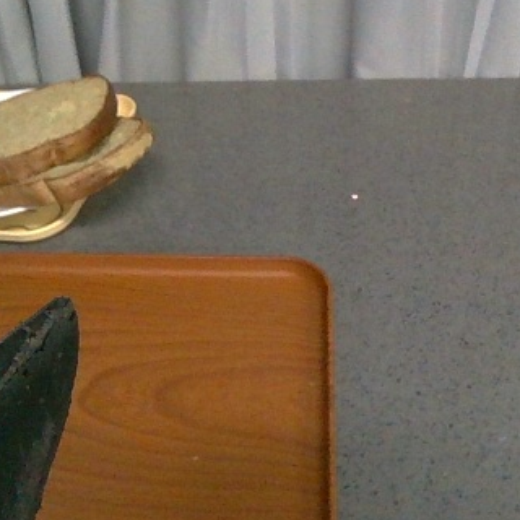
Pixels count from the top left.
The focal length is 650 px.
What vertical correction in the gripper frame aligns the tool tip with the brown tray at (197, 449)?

0.227 m down.

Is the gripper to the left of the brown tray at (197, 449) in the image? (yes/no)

No.

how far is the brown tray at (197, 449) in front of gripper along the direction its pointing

0.146 m.

